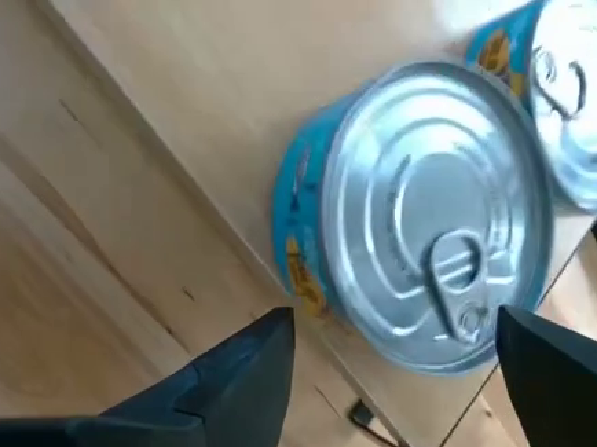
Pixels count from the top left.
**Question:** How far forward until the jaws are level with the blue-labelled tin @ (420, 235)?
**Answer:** 1.9 cm

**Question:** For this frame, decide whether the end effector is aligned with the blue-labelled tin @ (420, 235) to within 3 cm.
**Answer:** Yep

